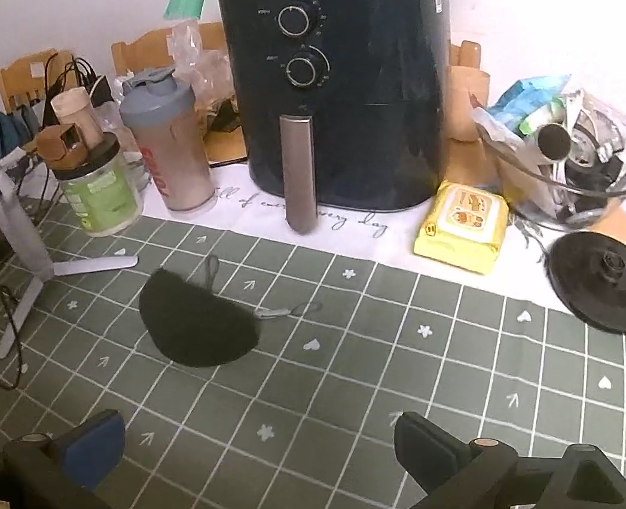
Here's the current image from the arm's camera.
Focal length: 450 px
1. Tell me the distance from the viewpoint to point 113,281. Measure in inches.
around 20 in
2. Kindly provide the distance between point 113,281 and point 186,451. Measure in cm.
around 25 cm
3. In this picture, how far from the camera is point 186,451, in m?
around 0.34 m
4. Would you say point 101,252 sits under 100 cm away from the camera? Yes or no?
yes
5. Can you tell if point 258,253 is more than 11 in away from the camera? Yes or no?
yes
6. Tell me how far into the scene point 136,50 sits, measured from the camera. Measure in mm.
around 918 mm
